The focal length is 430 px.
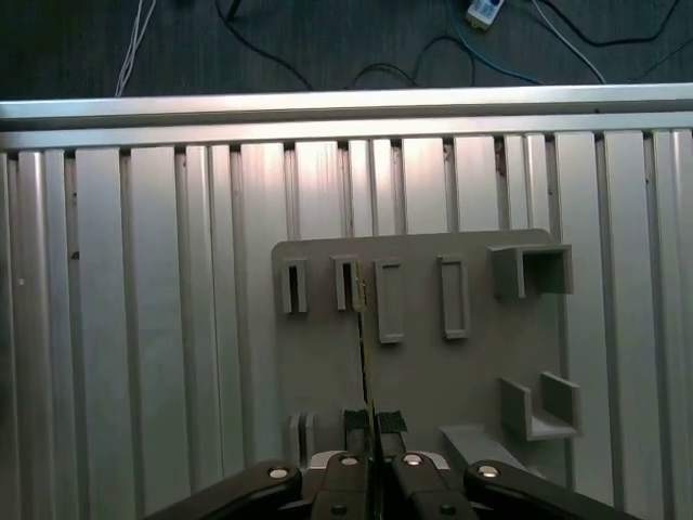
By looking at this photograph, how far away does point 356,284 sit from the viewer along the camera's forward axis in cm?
29.0

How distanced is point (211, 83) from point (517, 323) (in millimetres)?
1086

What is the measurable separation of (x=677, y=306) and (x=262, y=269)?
0.319 m

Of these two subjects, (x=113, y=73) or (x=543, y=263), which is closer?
(x=543, y=263)

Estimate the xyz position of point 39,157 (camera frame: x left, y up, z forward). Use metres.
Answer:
(0.221, 0.079, 0.308)

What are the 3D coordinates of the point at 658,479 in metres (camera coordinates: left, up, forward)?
(-0.241, -0.164, 0.326)

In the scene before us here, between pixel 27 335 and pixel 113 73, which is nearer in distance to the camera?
pixel 27 335

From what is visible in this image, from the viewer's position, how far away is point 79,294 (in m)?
0.308

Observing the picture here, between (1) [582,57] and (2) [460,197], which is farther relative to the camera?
(1) [582,57]

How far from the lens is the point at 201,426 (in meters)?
0.309

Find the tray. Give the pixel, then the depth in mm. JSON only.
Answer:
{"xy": [476, 369], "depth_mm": 313}

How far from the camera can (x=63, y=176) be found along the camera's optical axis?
309mm

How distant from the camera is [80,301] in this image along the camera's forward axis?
1.007 ft

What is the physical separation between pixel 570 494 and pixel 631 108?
343mm

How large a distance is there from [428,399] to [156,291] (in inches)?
8.33

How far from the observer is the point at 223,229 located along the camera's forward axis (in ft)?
1.029

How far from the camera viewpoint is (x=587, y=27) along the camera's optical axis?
3.928 ft

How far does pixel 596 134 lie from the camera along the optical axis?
1.095ft
